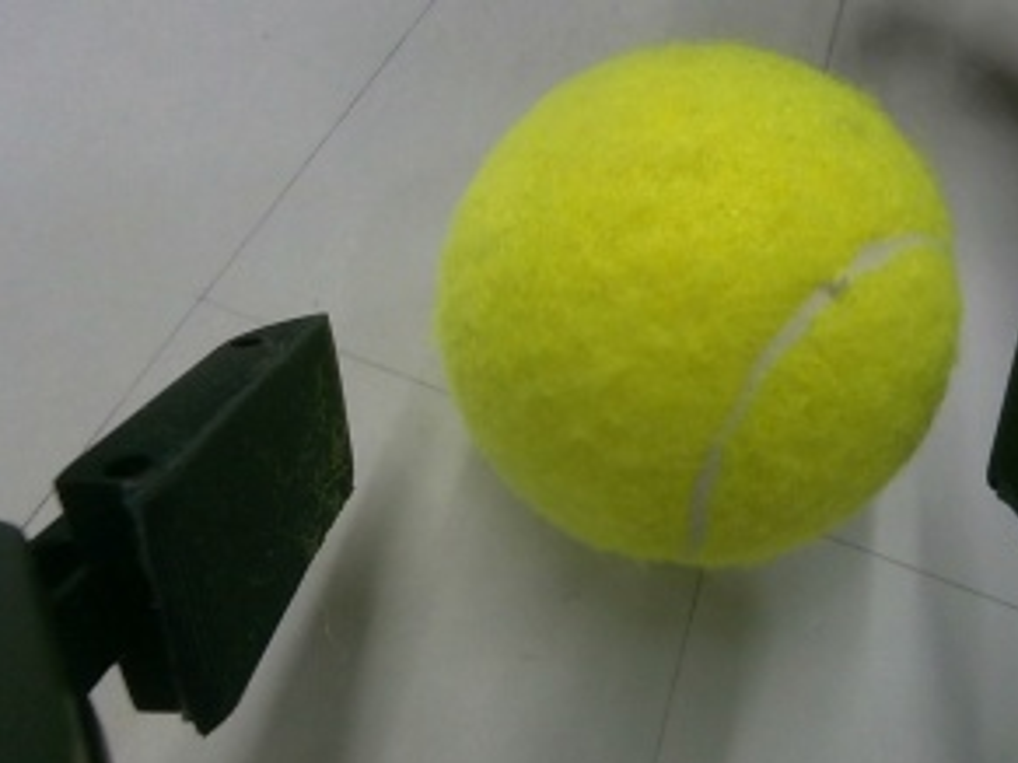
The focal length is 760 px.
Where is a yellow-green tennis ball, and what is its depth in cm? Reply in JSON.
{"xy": [697, 299], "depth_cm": 7.2}
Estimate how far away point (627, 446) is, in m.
0.078
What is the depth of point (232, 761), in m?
0.095
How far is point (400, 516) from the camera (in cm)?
11.5
